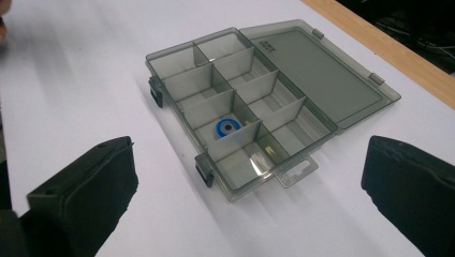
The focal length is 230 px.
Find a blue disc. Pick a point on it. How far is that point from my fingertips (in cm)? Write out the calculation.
Where the fingertips would meet: at (245, 142), depth ≈ 11.2 cm
Blue disc: at (228, 125), depth ≈ 26.7 cm
Forward = object depth - fingertip depth = 26.7 - 11.2 = 15.5 cm
Right of the fingertips ≈ -0.8 cm
Down from the fingertips ≈ -0.9 cm
Distance = √(forward² + right² + down²) = √(15.5² + (-0.8)² + (-0.9)²) = 15.5 cm
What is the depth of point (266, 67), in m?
0.302
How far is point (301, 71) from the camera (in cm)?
33.6
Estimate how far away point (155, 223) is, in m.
0.215
